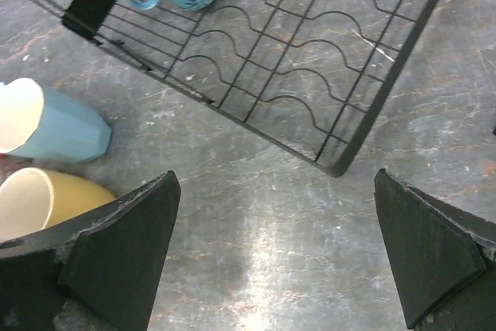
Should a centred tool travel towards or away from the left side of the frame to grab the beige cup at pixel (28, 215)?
towards
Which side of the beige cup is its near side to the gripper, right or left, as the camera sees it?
right
